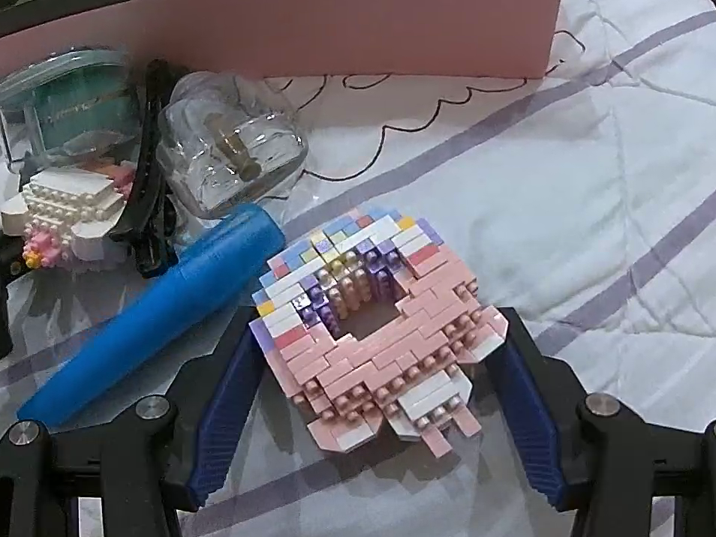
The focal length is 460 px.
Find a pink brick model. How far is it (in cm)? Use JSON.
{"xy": [401, 376], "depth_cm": 8.9}
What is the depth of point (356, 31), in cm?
15.4
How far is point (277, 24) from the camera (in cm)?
15.4
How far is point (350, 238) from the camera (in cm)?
11.0
